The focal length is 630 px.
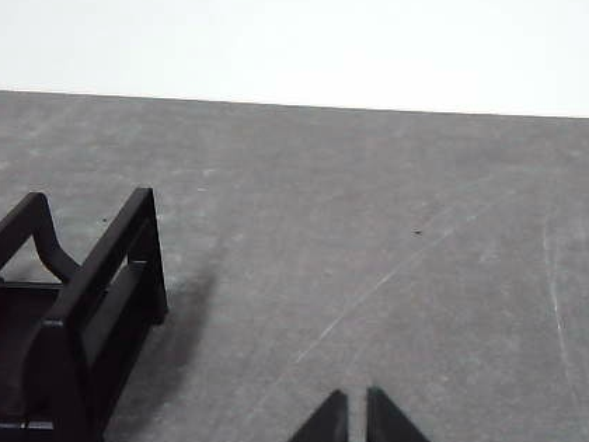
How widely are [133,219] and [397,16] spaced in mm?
463

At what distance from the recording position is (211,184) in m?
0.53

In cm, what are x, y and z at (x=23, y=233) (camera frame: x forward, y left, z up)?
(31.5, 12.8, -0.7)

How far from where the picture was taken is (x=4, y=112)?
0.67m

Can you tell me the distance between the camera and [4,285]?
1.174 ft

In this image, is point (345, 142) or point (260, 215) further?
point (345, 142)

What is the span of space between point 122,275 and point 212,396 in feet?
0.25

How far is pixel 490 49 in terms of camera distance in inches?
26.86

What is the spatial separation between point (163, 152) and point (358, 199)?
0.19 metres

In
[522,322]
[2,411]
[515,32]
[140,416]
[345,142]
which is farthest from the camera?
[515,32]

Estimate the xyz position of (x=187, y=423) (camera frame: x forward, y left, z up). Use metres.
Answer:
(0.291, 0.049, -0.093)

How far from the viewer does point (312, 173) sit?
0.55 meters

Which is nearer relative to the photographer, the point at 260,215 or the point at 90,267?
the point at 90,267

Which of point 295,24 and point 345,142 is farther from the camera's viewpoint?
point 295,24

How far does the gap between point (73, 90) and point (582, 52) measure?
0.56m

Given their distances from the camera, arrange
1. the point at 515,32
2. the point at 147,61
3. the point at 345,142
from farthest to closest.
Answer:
1. the point at 147,61
2. the point at 515,32
3. the point at 345,142

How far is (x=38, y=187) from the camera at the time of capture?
0.52 m

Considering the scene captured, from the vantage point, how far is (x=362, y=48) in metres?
0.69

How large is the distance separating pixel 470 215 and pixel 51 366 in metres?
0.34

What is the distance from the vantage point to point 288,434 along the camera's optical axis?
0.28 metres

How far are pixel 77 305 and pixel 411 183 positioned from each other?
13.71 inches

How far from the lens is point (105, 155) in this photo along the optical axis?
577 mm

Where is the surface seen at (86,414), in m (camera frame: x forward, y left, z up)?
(0.253, 0.081, -0.076)
